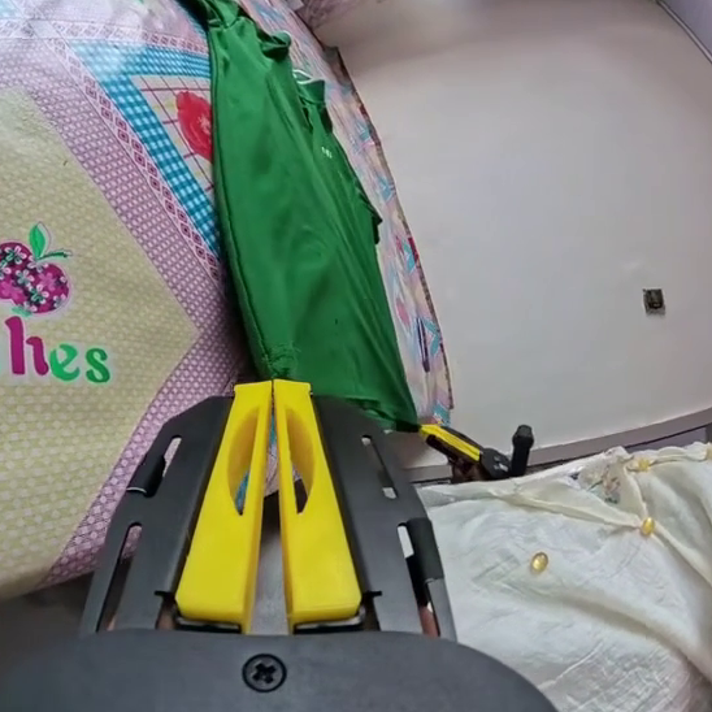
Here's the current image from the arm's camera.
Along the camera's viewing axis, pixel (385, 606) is 6cm out.
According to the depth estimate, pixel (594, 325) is 144cm from the camera.
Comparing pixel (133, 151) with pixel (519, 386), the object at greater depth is pixel (519, 386).
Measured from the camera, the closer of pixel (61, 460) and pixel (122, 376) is pixel (61, 460).
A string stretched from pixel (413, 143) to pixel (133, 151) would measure 182cm.
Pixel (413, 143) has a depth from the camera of 168cm.
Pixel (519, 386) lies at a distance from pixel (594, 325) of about 44cm.
